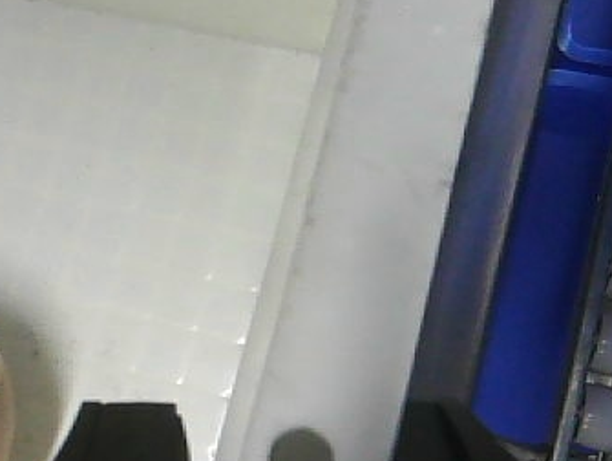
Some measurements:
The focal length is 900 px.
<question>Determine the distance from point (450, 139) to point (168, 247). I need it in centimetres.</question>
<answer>23.3 centimeters</answer>
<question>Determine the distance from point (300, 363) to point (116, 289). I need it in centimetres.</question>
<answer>23.8 centimeters</answer>
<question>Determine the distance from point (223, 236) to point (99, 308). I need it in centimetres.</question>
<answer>5.3 centimeters</answer>
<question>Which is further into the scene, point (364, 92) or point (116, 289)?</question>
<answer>Point (116, 289)</answer>
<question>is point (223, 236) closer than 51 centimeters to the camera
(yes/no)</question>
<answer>Yes</answer>
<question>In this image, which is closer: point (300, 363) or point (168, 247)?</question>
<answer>Point (300, 363)</answer>
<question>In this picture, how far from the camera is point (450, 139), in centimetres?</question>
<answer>11.0 centimeters</answer>
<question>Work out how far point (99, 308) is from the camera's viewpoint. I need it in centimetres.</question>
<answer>33.0 centimeters</answer>
